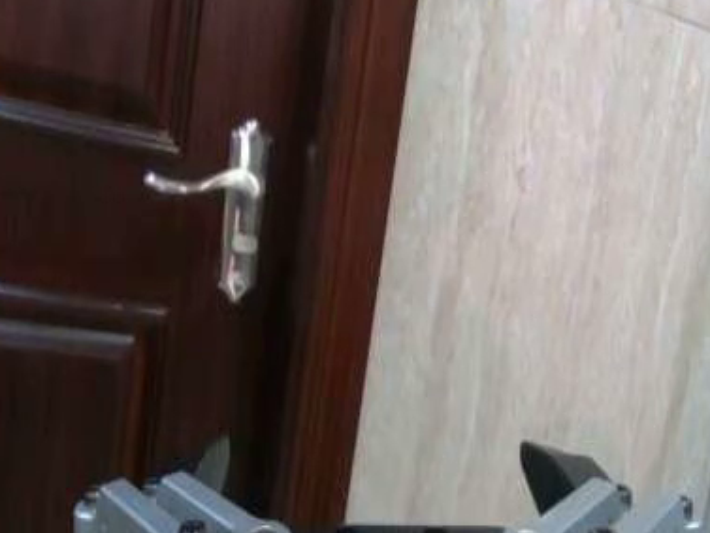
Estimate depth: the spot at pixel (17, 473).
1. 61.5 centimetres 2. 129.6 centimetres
1. 61.5 centimetres
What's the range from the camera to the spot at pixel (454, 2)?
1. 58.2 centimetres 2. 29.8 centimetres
1. 58.2 centimetres
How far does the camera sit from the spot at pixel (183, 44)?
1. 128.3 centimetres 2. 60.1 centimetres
2. 60.1 centimetres
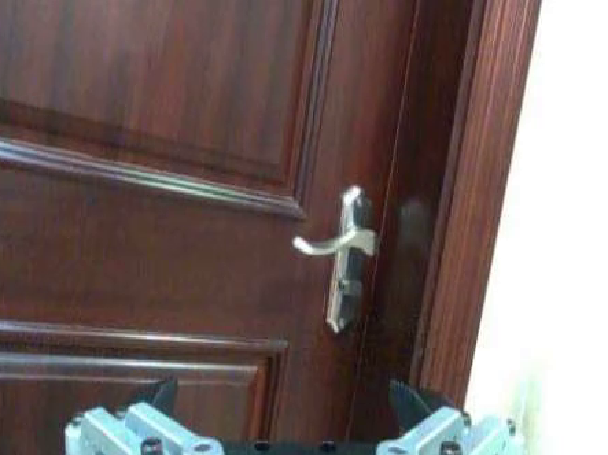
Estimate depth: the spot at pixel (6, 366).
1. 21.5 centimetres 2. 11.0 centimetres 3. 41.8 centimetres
3. 41.8 centimetres
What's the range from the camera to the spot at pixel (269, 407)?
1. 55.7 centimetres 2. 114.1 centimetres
1. 55.7 centimetres
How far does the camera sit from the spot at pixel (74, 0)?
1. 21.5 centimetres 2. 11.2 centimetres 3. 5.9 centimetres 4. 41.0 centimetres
4. 41.0 centimetres
